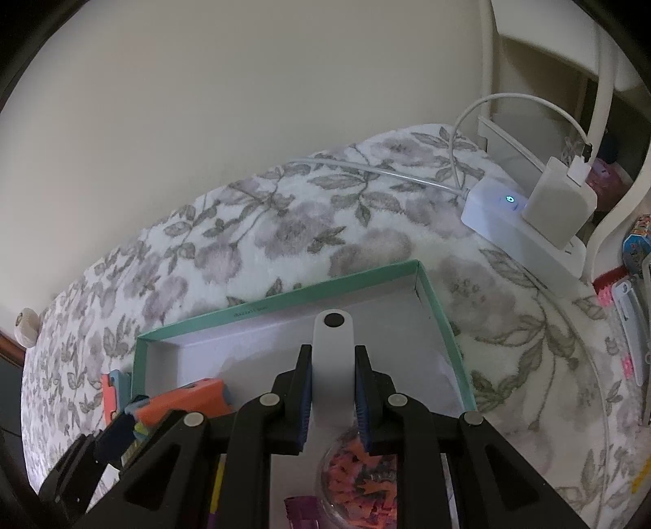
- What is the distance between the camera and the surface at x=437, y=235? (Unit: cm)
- 19.0 cm.
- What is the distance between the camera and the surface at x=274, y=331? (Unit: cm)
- 17.4 cm.
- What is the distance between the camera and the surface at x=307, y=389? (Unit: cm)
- 9.3 cm.
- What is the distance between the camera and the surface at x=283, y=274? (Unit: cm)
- 20.2 cm.
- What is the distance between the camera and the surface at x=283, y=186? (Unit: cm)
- 26.5 cm.
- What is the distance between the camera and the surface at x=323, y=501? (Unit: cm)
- 10.8 cm.
